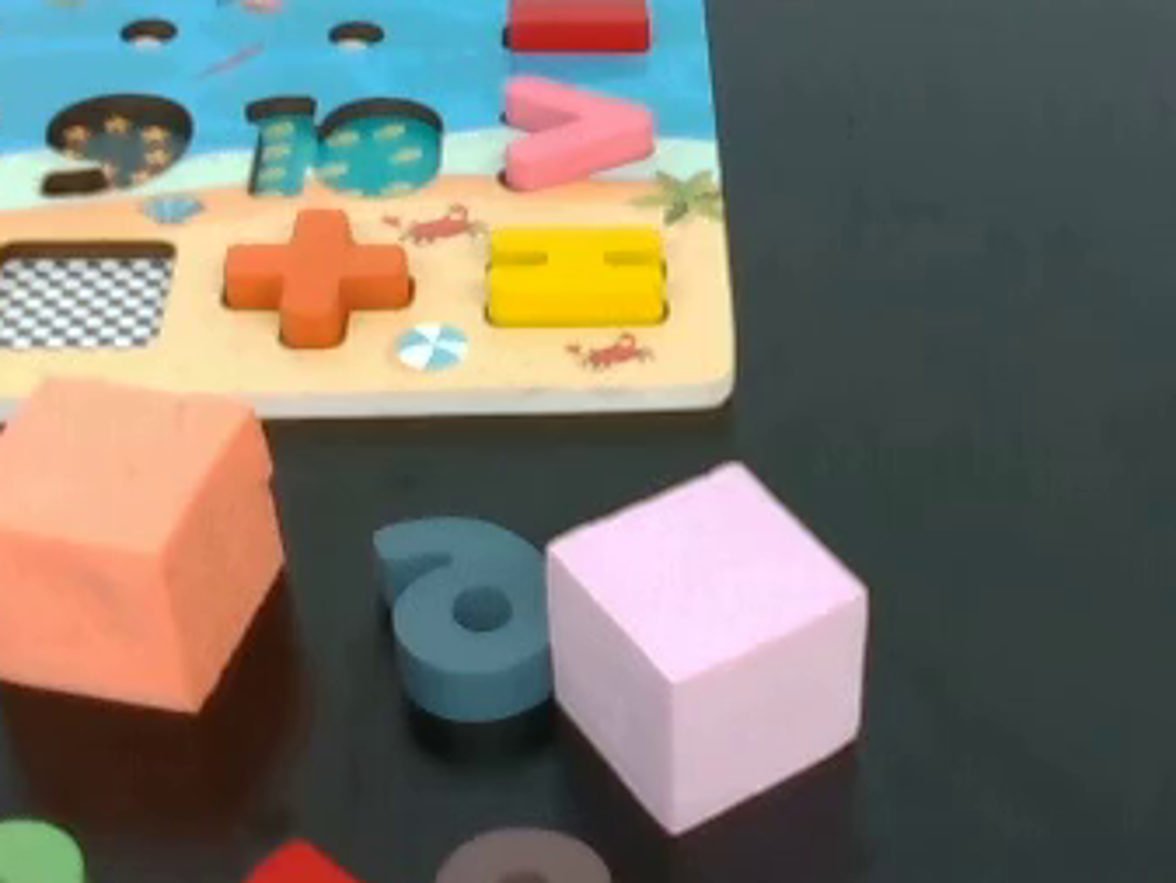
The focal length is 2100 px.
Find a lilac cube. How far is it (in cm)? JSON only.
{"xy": [710, 629], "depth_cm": 33.2}
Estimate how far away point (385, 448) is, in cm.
41.4
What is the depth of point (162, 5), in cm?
53.0
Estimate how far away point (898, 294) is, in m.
0.465
